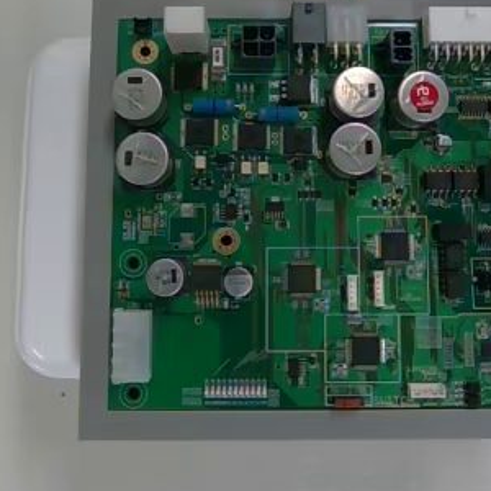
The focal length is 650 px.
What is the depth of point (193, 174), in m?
0.23
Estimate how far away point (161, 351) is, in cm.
22.3
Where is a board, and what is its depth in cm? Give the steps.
Position in the image: (251, 251)
Opposite edges: (357, 28), (360, 408)
Span in the image = √((360 - 357)² + (408 - 28)²) = 380 px
Real span ≈ 13.2 cm
Distance from the camera = focal length · real span / span in the image = 650 · 13.2 / 380 = 22.6 cm
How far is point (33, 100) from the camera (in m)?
0.28
